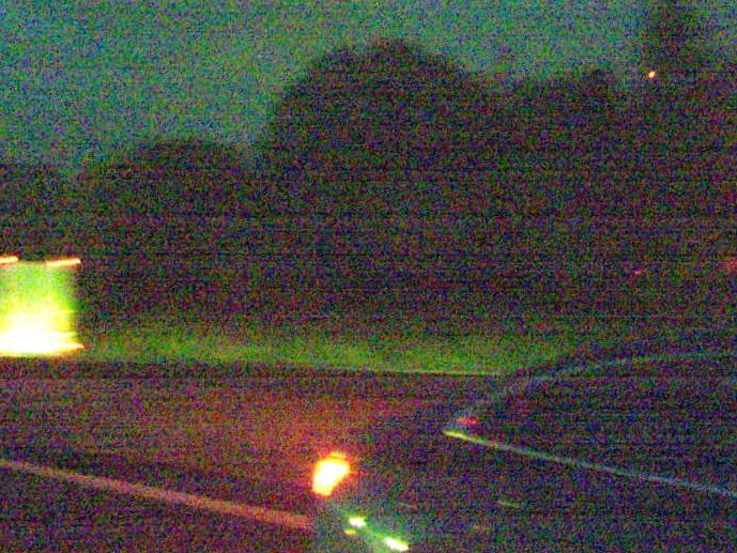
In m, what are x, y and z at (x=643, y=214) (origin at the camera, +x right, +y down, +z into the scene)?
(9.30, -2.07, 35.25)

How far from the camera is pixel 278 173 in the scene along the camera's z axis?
62736mm

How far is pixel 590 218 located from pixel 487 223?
586 centimetres

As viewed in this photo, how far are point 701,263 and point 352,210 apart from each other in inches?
845

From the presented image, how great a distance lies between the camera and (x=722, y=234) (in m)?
33.0

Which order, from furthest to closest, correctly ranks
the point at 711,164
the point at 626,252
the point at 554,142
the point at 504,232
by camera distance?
the point at 554,142 > the point at 504,232 > the point at 626,252 > the point at 711,164

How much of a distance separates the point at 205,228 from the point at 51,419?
41.0m

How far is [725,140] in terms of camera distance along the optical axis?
32.5m

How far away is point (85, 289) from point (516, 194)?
58.4 ft

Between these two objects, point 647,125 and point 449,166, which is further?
point 449,166

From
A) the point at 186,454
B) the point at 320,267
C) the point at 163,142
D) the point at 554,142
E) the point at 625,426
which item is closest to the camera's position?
the point at 625,426

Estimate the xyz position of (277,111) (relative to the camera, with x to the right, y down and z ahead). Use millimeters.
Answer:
(-4810, -8924, 61508)

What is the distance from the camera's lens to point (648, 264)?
34.7 meters

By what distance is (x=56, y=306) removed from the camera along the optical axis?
1775 inches

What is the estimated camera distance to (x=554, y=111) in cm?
4571

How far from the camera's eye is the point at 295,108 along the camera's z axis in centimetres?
5995

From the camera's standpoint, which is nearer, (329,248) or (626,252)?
(626,252)

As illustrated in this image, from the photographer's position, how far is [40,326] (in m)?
44.6

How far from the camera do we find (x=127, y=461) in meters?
12.5

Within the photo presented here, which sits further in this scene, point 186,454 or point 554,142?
point 554,142

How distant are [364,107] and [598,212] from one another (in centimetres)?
2127

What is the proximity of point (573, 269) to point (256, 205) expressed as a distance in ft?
89.6

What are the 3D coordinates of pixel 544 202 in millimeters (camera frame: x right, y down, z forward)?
(6693, -2702, 39800)
